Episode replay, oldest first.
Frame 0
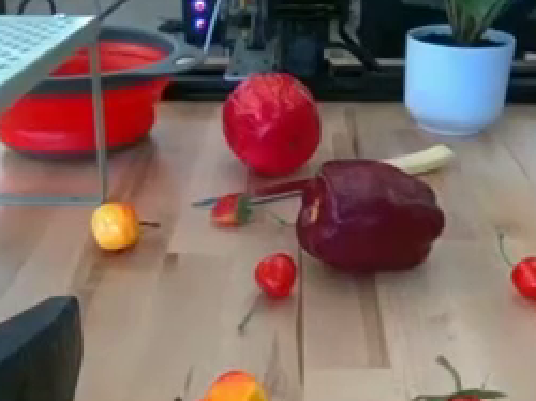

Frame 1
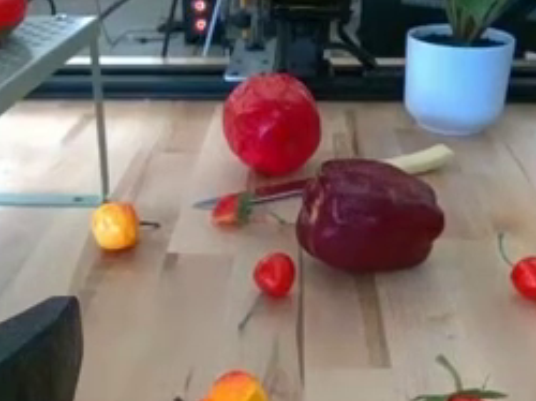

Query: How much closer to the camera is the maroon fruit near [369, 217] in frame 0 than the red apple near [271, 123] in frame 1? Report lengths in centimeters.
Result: 11.5 cm
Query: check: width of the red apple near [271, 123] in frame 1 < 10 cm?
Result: Yep
